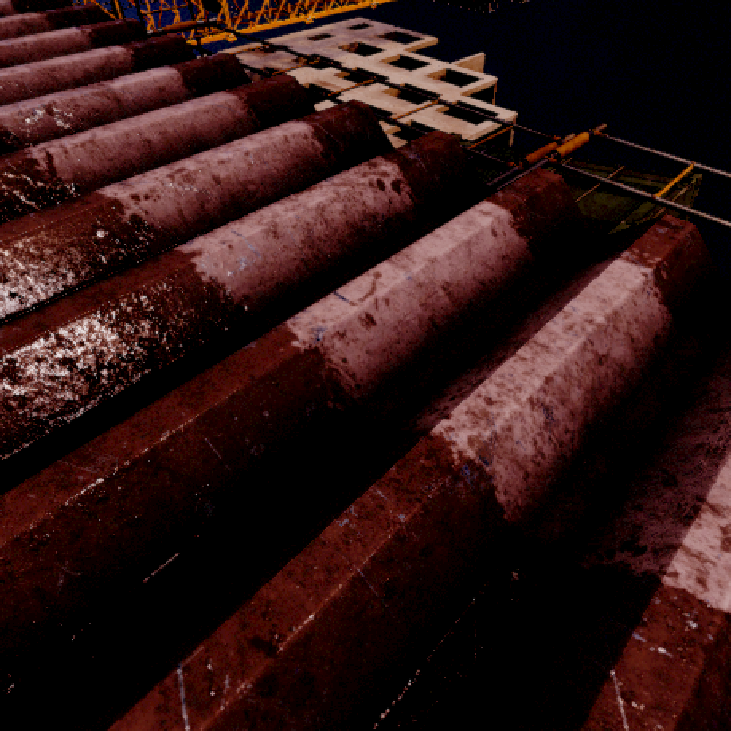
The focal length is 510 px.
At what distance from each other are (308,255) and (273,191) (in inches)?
20.5

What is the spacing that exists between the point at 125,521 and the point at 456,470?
2.15 feet

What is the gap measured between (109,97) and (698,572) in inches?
116

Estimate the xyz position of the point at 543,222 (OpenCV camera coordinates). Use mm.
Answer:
(635, -505, 1775)

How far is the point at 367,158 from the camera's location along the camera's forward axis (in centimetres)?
232

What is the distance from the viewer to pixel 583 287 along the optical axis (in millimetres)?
1410

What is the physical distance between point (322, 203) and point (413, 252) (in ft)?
1.40

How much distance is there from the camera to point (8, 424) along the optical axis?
1.27m

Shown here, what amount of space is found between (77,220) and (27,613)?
1.25 m

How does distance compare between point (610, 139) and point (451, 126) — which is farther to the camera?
point (451, 126)

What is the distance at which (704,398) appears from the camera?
1.20 metres

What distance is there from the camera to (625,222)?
3460mm

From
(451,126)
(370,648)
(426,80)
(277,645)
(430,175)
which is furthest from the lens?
(426,80)

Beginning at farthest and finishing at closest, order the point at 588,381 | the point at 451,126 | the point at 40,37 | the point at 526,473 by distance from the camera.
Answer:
the point at 451,126 > the point at 40,37 > the point at 588,381 > the point at 526,473

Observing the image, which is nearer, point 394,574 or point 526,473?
point 394,574

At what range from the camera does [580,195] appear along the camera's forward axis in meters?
3.90

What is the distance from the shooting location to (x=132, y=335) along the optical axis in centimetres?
142

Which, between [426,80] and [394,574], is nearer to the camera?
[394,574]

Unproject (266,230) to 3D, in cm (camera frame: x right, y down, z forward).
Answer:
(-30, -42, 166)

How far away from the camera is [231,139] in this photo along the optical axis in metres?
2.42

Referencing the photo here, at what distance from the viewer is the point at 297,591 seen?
2.78 feet

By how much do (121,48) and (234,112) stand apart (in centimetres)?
108

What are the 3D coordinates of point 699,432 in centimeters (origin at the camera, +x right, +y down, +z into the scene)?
(77, 15, 110)
